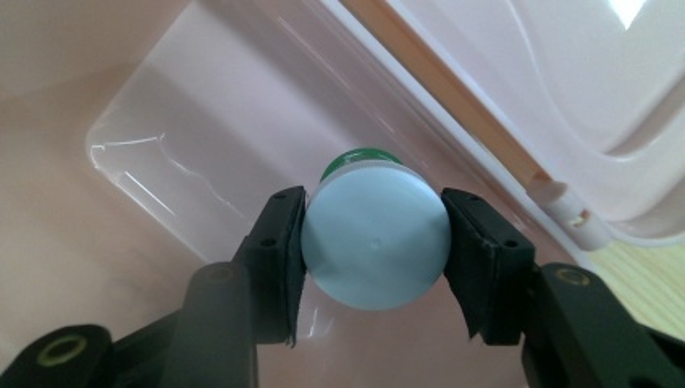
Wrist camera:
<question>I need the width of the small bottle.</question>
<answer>Approximately 3.8 cm.</answer>
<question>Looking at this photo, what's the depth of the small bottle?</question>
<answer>About 8.9 cm.</answer>
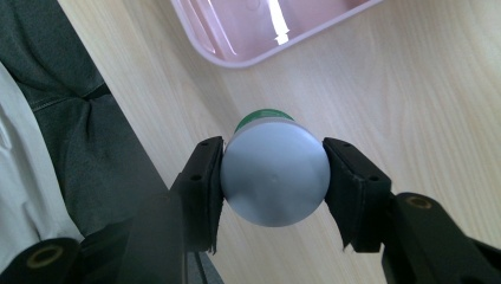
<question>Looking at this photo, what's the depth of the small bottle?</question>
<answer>About 8.8 cm.</answer>
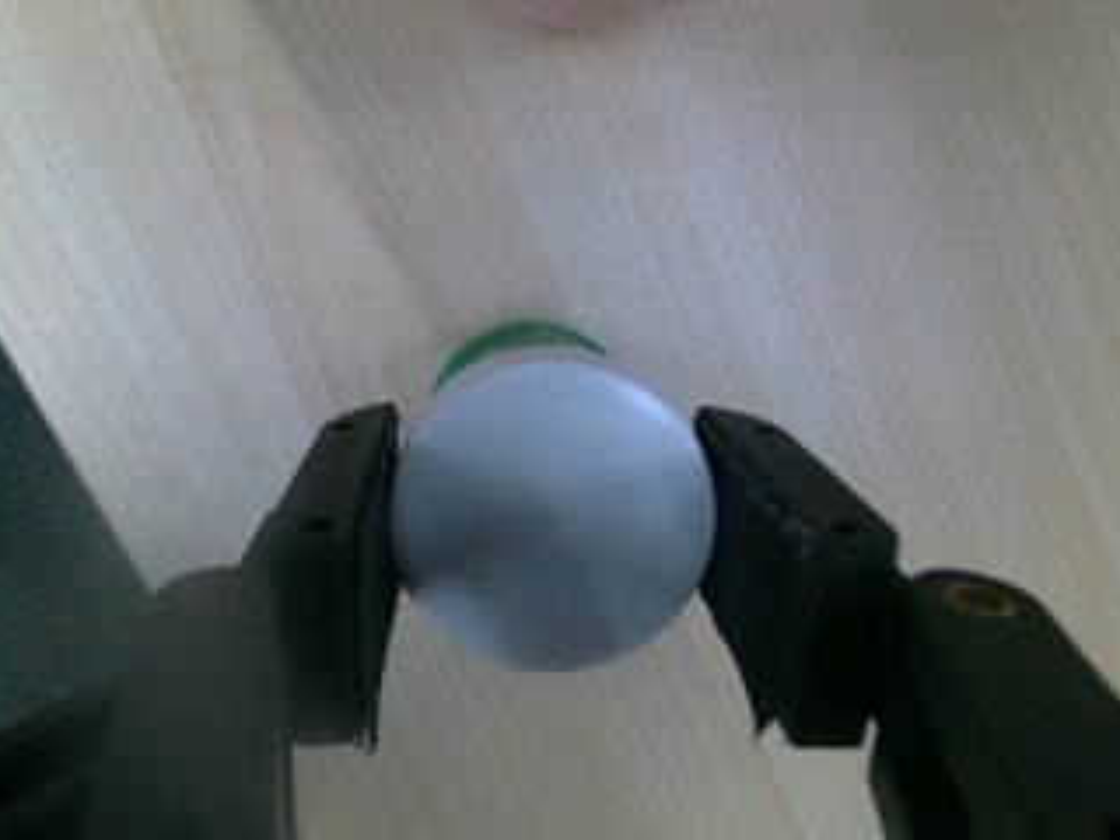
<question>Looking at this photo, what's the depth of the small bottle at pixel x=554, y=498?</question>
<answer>About 8.7 cm.</answer>
